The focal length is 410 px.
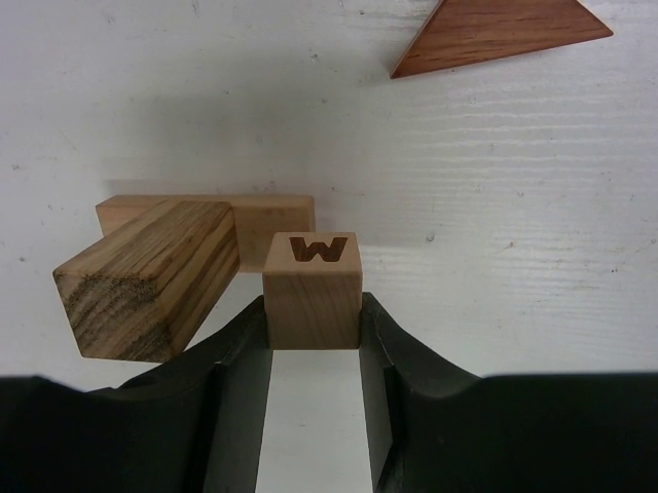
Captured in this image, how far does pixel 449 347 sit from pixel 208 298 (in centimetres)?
11.5

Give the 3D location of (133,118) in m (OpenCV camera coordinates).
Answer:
(-0.079, -0.052, 0.160)

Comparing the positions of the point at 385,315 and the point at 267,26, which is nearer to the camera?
the point at 385,315

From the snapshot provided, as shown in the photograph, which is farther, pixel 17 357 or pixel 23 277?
pixel 17 357

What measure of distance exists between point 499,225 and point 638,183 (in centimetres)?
5.1

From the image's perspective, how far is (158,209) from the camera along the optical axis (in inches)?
5.87

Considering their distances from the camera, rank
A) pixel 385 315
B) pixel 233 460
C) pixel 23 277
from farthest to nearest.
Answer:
pixel 23 277 > pixel 385 315 > pixel 233 460

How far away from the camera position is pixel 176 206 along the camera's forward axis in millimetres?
151

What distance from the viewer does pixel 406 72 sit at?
0.379 ft

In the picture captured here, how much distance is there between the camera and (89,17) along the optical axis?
146 mm

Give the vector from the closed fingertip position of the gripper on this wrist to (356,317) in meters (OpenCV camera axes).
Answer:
(0.013, 0.003, -0.020)

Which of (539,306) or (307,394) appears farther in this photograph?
(307,394)

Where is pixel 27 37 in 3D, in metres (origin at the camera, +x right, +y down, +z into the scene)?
(-0.114, -0.080, 0.151)

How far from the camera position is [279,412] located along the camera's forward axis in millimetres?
223

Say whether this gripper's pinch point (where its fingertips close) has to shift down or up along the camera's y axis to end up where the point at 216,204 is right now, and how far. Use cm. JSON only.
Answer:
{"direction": "up", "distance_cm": 3.6}

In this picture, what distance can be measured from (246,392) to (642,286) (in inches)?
6.46

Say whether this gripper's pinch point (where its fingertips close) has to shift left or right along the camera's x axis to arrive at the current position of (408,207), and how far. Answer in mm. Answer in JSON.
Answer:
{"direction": "right", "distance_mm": 36}

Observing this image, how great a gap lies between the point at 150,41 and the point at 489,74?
0.12 meters

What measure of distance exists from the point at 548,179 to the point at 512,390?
14.1cm

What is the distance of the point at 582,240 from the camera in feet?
0.52

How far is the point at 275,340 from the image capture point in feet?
0.44

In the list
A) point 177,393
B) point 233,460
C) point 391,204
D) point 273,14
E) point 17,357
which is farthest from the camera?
point 17,357

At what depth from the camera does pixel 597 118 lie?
0.14 meters

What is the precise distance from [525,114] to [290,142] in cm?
8.6

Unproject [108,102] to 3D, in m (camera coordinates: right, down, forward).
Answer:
(-0.088, -0.058, 0.159)

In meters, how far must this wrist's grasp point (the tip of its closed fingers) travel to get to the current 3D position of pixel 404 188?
0.06

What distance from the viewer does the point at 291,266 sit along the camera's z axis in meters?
0.12
